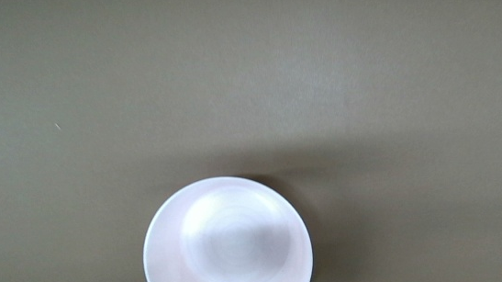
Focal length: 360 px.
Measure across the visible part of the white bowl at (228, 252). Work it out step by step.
Actual size ≈ 12.1 cm
Opposite edges: (143, 258), (311, 258)
Apparent size = 311 - 143 = 168 px
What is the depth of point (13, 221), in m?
0.294
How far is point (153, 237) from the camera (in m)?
0.255
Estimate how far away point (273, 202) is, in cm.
28.7
